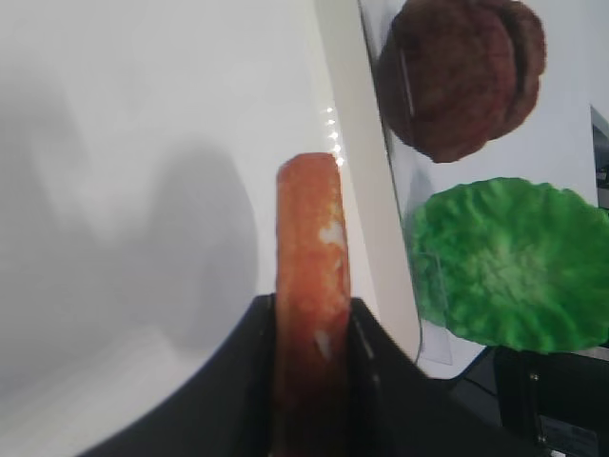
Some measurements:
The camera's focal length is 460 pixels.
In this picture, how far from the camera is pixel [368, 179] in cm? Just the number. 27.5
Between pixel [151, 62] and pixel [35, 60], which is at greater depth? pixel [151, 62]
pixel [64, 350] further from lens than pixel [416, 332]
Return a boolean. False
How far is pixel [569, 200] from me, looking through this camera in cm? Just the number. 26.1
Estimate depth: pixel [500, 128]. In cm, please. Just the number. 25.1
